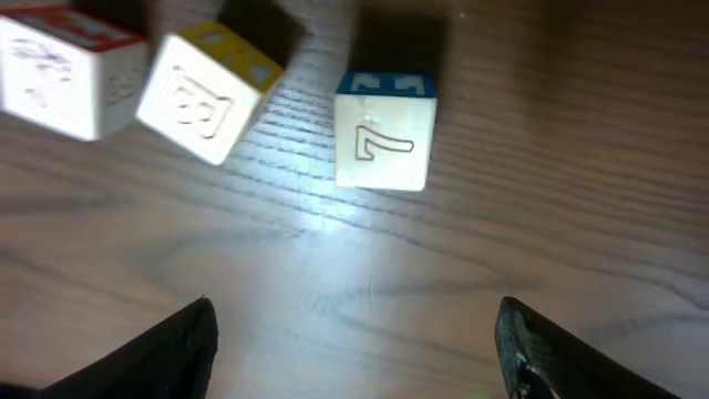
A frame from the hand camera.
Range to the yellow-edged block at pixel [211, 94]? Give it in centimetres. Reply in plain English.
The distance between the lens and the yellow-edged block at pixel [211, 94] is 10.4 cm.
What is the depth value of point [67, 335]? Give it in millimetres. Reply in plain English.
In camera coordinates, point [67, 335] has a depth of 228 mm.
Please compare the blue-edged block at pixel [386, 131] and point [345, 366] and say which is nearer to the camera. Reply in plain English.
Of the blue-edged block at pixel [386, 131] and point [345, 366], the lower depth value goes to the blue-edged block at pixel [386, 131].
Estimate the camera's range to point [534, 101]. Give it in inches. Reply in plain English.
In camera coordinates, point [534, 101] has a depth of 5.0 in.
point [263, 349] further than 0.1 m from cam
Yes
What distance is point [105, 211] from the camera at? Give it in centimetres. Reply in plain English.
From where the picture was taken, point [105, 211] is about 17.1 cm away.
